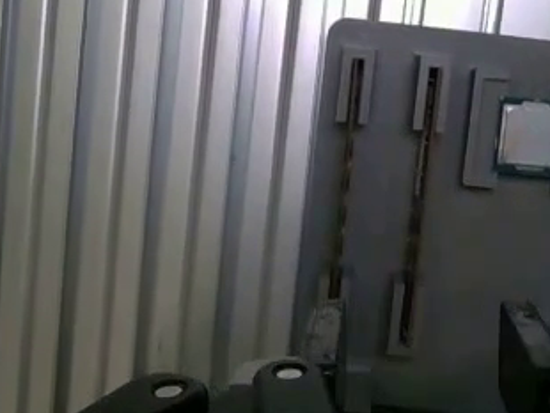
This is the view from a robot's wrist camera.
Operator: How far is the spot at pixel x=453, y=2 from where the picture was taken?
[A] 3.1cm [B] 15.2cm [C] 6.9cm [D] 33.3cm
Robot: [D]
Operator: How much distance lies between the ram located at x=416, y=206 and the processor located at x=534, y=137, point to point?
[A] 24.6cm [B] 12.9cm [C] 6.7cm
Robot: [C]
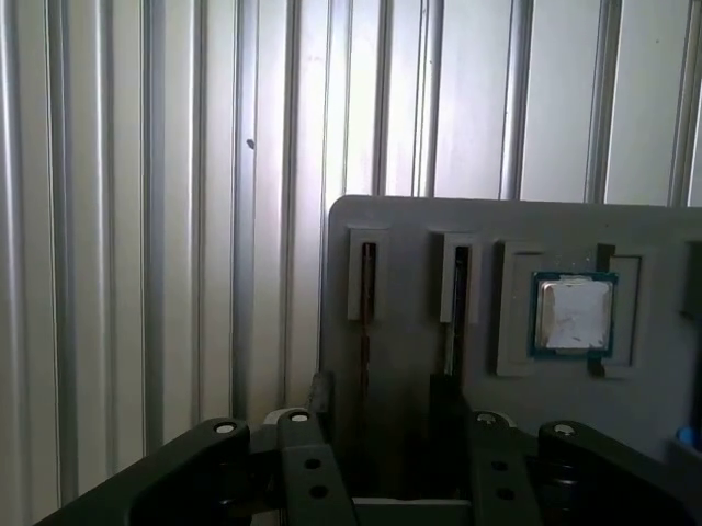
Operator: How far is the square silver processor located at x=573, y=312 from where the picture was taken?
[A] 9.3cm [B] 18.0cm
Robot: [B]
Operator: How much distance lies between the ram located at x=368, y=283 and the spot at pixel x=133, y=31, point to point?
[A] 3.3cm [B] 8.9cm [C] 5.4cm [D] 14.8cm
Robot: [D]
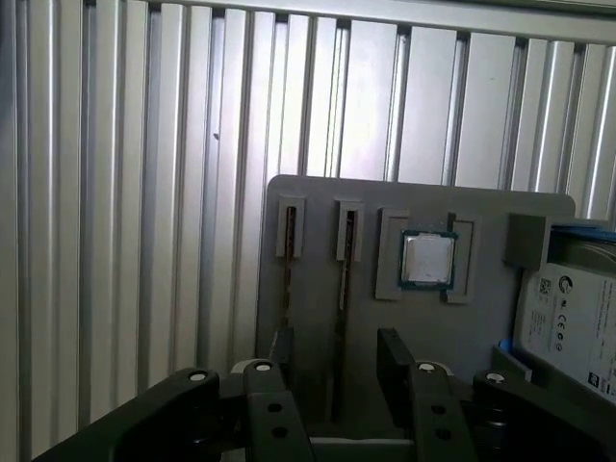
Operator: How far is the spot at pixel x=452, y=64 from where the picture was taken?
[A] 46.9cm [B] 24.6cm
Robot: [B]
Operator: How much distance lies between the spot at pixel x=51, y=249 and the square silver processor chip located at x=428, y=258, point to point?
[A] 6.3cm [B] 15.6cm [C] 9.9cm [D] 24.6cm
Robot: [D]
